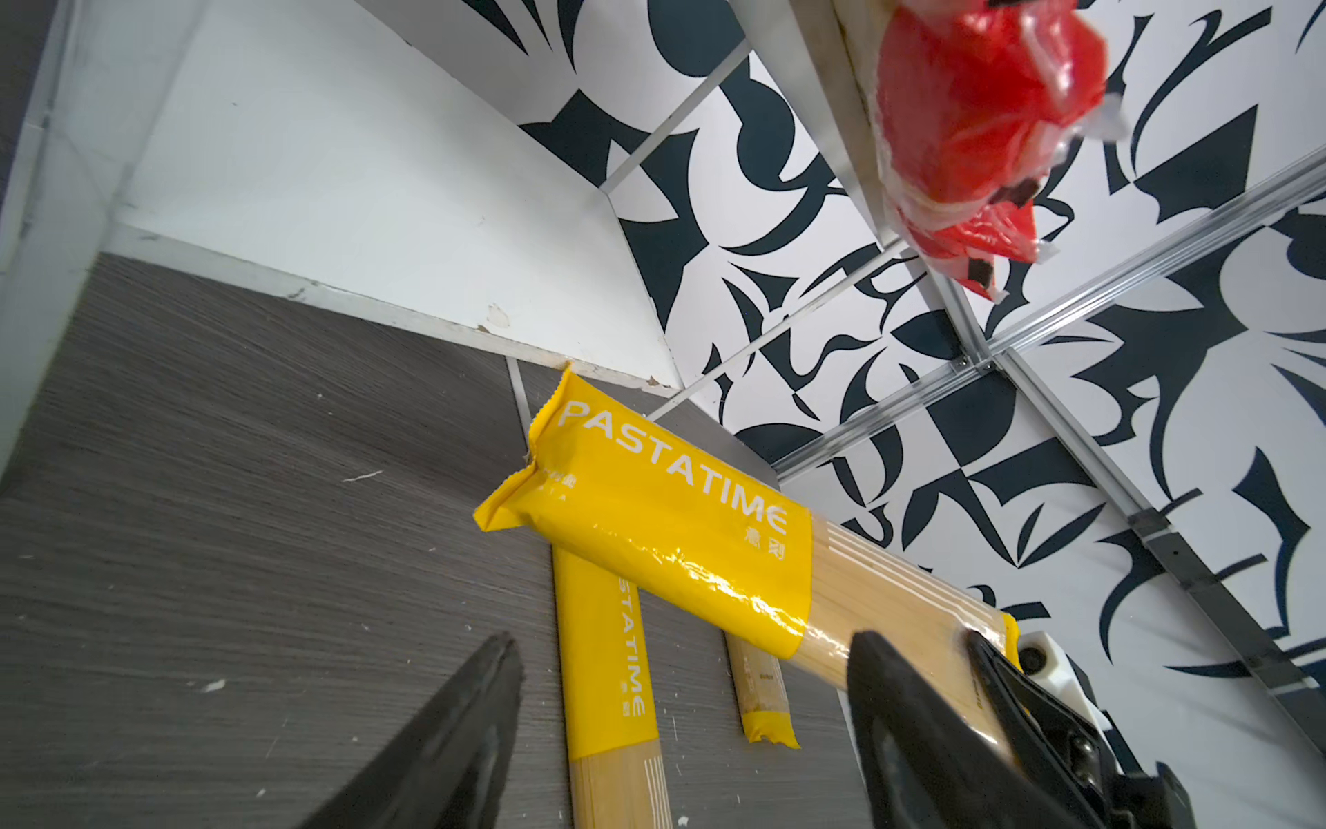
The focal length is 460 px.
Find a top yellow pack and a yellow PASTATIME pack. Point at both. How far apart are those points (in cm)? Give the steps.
Top yellow pack: pixel (619, 490), depth: about 21.1 cm
Yellow PASTATIME pack: pixel (601, 634), depth: about 35.3 cm
Gap across the image: about 13.4 cm
Depth gap = 35.3 - 21.1 = 14.2 cm
Straight-line distance = sqrt(gap across the image^2 + depth gap^2) = sqrt(13.4^2 + 14.2^2) = 19.5 cm
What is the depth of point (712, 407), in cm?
84.5
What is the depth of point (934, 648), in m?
0.24
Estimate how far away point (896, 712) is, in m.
0.07
